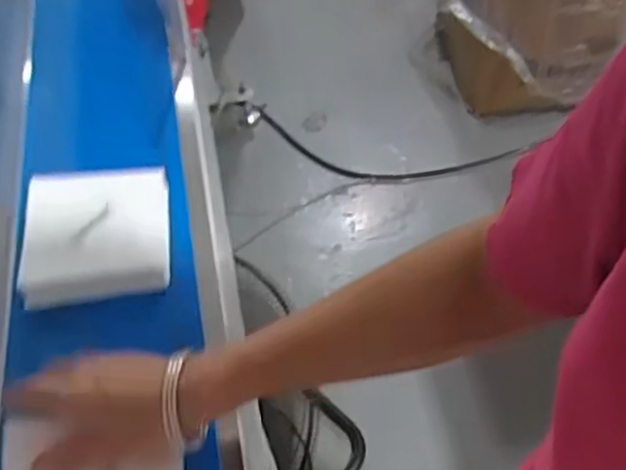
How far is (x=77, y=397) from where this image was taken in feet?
1.51

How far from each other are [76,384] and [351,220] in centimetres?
130.1

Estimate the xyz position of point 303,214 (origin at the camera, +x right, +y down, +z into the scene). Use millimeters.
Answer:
(-21, -51, 1773)

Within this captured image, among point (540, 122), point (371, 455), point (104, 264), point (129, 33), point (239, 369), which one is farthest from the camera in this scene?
point (540, 122)

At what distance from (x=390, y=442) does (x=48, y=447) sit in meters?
0.99

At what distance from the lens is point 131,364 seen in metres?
0.47

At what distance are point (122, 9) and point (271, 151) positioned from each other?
1.13m

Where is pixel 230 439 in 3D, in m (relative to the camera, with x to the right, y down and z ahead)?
(-0.068, 0.169, 0.564)

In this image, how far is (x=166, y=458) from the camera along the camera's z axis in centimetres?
45.5

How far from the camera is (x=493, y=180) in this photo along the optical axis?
6.306ft

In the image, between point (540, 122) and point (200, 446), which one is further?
point (540, 122)

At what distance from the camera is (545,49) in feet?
5.32

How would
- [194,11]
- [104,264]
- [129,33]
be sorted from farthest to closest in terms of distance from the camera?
[194,11]
[129,33]
[104,264]

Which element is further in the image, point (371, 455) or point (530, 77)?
point (530, 77)

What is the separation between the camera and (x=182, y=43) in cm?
83.3

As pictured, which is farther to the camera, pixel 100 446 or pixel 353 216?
pixel 353 216

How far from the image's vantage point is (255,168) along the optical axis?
1.97 meters

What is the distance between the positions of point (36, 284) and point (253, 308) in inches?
26.24

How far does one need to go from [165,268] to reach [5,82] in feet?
1.34

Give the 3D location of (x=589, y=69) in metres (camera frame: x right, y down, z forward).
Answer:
(0.709, -0.426, 1.714)

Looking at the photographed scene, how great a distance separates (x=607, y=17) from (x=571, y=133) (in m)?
1.54

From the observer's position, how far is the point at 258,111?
1975 mm

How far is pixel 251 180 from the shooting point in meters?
1.97
